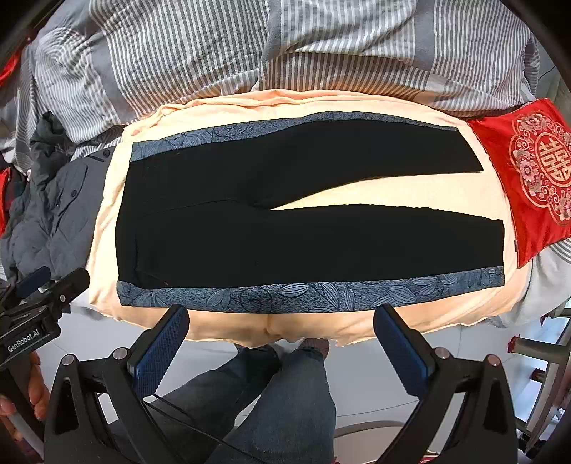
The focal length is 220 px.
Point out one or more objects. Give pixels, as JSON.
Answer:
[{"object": "red embroidered cushion", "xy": [531, 167]}]

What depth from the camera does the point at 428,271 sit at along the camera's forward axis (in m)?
0.388

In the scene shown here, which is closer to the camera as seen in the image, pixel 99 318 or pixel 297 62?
pixel 297 62

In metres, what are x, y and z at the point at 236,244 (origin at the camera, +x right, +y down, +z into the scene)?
(-0.083, 0.001, 0.425)

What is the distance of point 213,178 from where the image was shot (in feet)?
1.540

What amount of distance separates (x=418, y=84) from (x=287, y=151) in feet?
1.615

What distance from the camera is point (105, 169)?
51.0 cm

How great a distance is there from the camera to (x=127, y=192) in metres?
0.480

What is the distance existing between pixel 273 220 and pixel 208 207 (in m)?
0.144

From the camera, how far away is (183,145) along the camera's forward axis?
50.2 cm

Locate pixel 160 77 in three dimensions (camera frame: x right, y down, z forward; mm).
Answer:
(-354, -498, 442)

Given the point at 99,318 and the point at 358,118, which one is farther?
the point at 99,318

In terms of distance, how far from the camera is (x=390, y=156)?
45.2cm

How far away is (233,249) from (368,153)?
14.70 inches

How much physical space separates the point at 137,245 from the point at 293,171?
396 millimetres

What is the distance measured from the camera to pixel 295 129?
1.583ft

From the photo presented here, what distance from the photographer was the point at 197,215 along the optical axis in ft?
1.465
